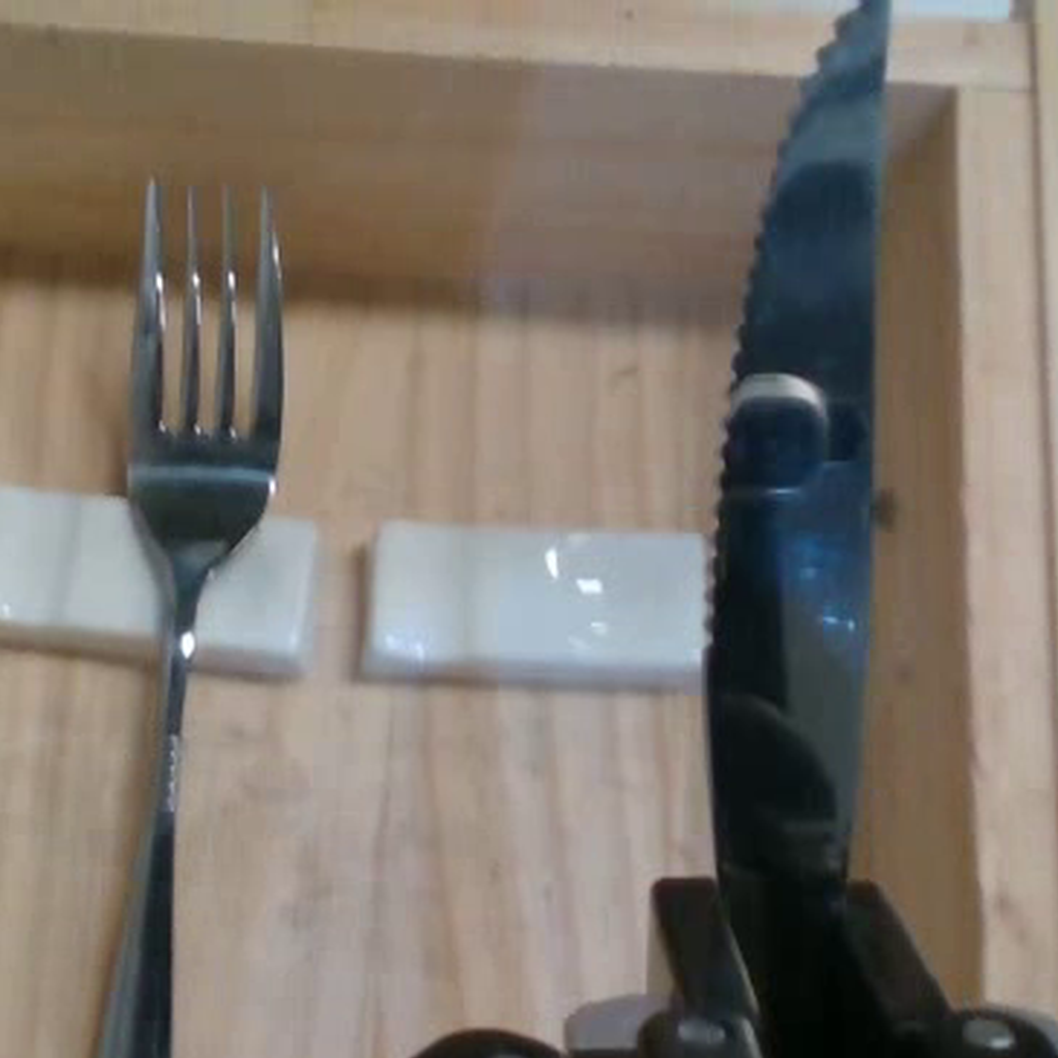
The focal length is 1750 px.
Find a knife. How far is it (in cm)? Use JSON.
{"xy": [789, 572], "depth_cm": 17.6}
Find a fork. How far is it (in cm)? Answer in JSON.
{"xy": [198, 479], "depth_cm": 38.0}
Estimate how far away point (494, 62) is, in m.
0.337
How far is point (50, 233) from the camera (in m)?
0.407
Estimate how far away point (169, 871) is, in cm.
37.6
